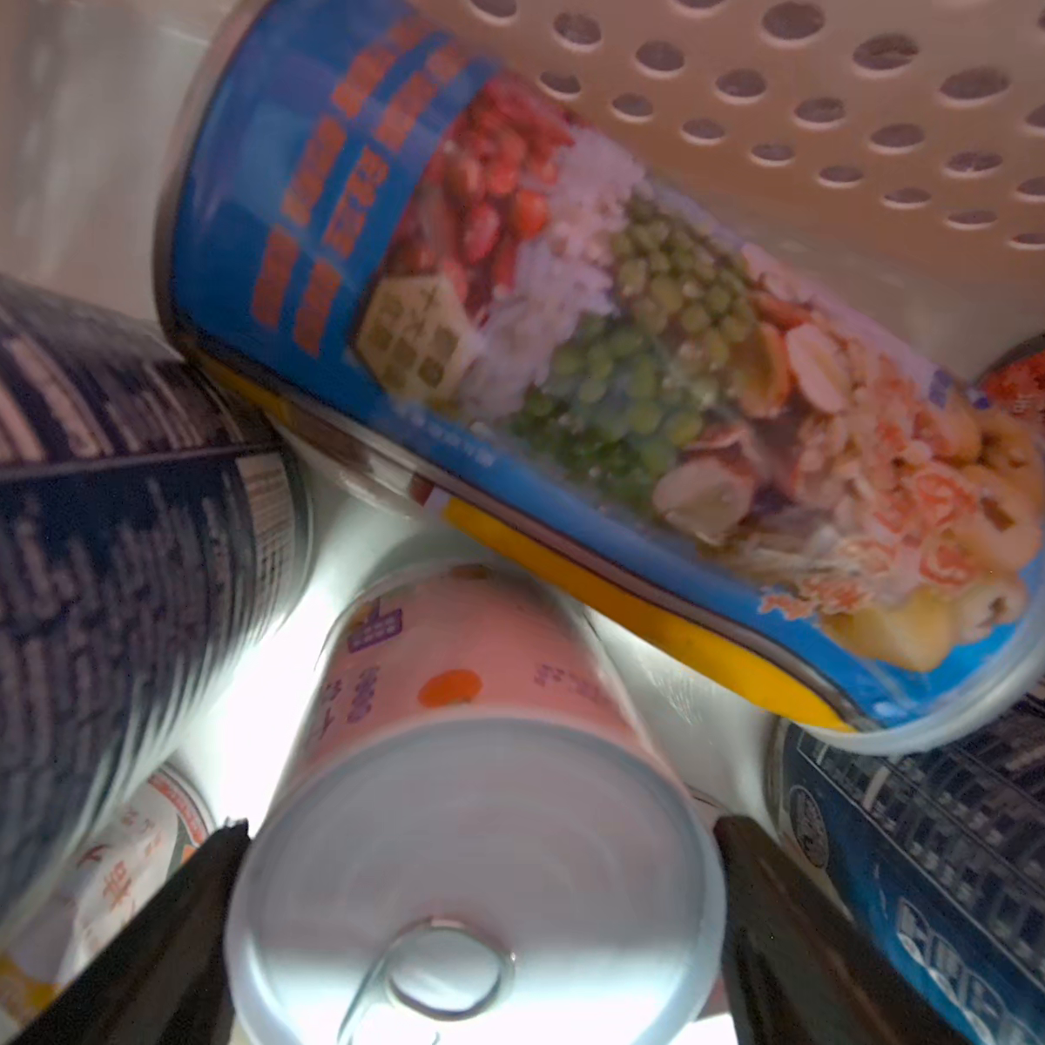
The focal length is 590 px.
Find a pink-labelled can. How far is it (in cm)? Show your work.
Location: (482, 879)
Edge pixels: (276, 804), (691, 804)
Size in pixels = 691 - 276 = 415 px
Actual size ≈ 5.6 cm
Depth = focal length * actual size / size in pixels = 590 * 5.6 / 415 = 8.0 cm
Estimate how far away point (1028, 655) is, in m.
0.09
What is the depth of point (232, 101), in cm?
7.4
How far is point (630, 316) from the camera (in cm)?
7.9
